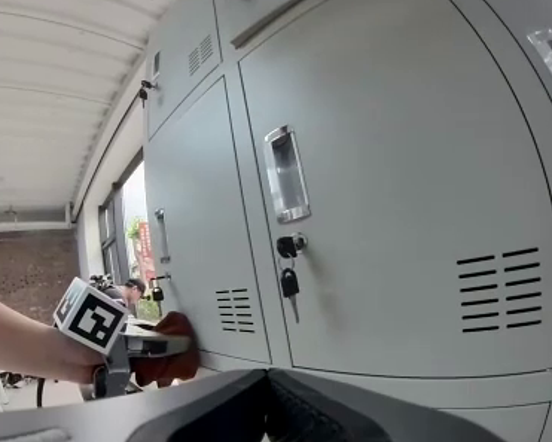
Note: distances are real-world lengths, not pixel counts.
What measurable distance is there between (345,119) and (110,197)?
157.93 inches

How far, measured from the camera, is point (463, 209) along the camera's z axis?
5.84 inches

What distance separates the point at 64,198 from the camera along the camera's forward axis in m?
3.253

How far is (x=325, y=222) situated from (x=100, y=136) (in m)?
2.952

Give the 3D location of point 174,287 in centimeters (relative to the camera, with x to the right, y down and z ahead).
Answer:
(-18.9, 12.0, 38.0)

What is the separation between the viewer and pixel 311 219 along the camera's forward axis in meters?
0.226

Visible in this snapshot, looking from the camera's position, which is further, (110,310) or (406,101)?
(110,310)

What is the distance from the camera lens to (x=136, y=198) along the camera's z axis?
258.3 centimetres

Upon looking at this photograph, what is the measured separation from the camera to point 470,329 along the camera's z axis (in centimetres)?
13.2

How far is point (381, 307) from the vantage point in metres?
0.178

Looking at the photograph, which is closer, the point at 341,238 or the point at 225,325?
the point at 341,238

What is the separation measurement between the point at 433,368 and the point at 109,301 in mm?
355

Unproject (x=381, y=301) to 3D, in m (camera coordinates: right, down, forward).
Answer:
(0.094, 0.068, 0.178)

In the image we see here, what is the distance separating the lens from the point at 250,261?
0.270 m

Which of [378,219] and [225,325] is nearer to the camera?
[378,219]

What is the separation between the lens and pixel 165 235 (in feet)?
1.314

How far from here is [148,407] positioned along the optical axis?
52 millimetres

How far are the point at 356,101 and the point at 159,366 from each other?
1.412 ft

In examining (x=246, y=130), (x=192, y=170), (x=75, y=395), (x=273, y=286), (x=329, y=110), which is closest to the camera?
(x=329, y=110)

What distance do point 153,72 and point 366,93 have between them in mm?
559

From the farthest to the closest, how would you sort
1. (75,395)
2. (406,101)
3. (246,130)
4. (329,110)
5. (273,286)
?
1. (75,395)
2. (246,130)
3. (273,286)
4. (329,110)
5. (406,101)

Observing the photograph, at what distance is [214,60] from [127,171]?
3070 mm

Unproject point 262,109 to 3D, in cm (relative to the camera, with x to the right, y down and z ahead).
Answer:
(-1.6, -13.9, 27.3)
